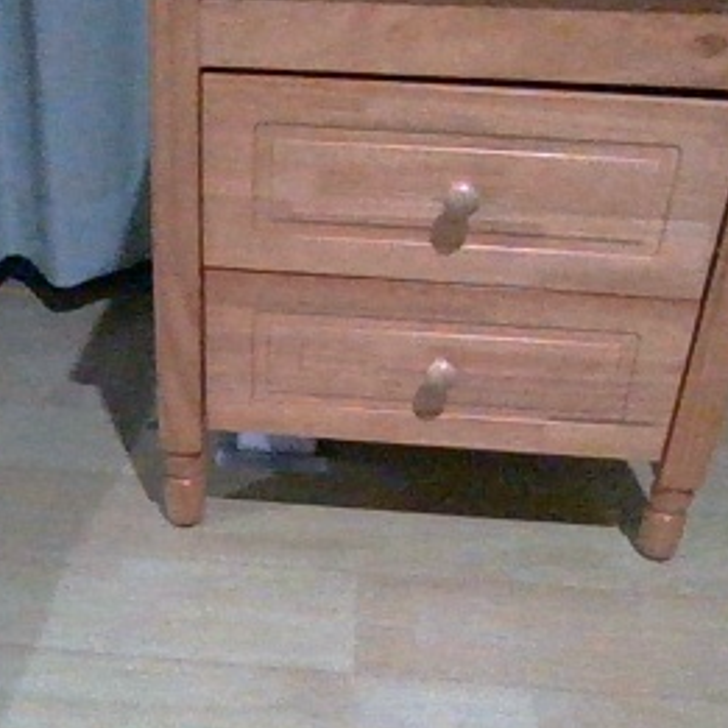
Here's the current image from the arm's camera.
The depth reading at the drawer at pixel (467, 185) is 78 cm.
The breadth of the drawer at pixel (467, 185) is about 14 cm.
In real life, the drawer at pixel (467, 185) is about 36 cm long.
